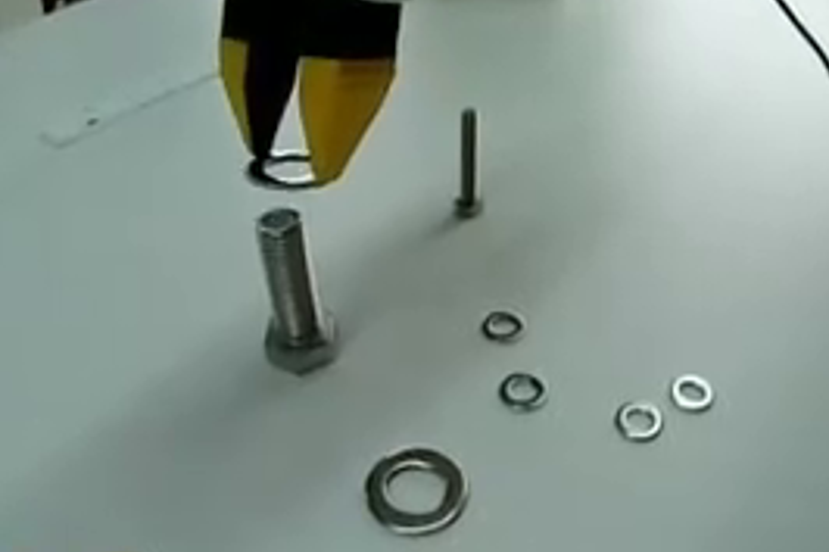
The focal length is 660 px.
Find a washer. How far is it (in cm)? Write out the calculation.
Pixel: (412, 460)
Edge pixels: (366, 491), (465, 491)
Size in pixels = 465 - 366 = 99 px
Real size ≈ 3.5 cm
Depth = focal length × real size / size in pixels = 660 × 3.5 / 99 = 23.3 cm
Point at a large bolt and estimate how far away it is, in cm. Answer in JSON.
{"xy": [300, 347], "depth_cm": 26.5}
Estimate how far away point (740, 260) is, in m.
0.339
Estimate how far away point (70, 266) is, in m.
0.324
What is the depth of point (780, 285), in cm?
32.3
